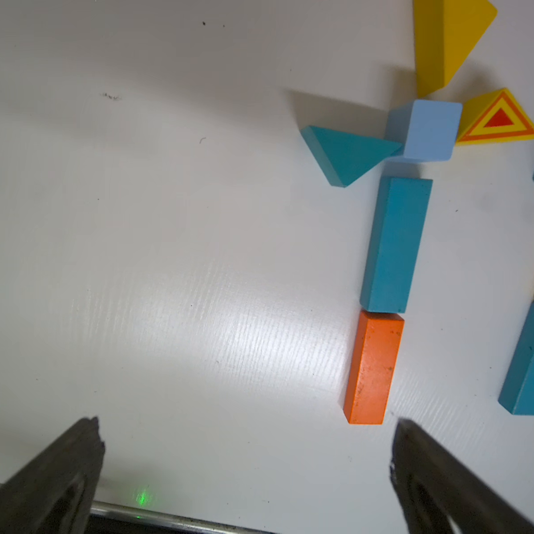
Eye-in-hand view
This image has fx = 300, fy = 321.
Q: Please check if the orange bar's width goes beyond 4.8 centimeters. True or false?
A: False.
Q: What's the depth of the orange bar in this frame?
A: Roughly 22.3 centimeters.
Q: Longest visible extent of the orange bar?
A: Roughly 9.1 centimeters.
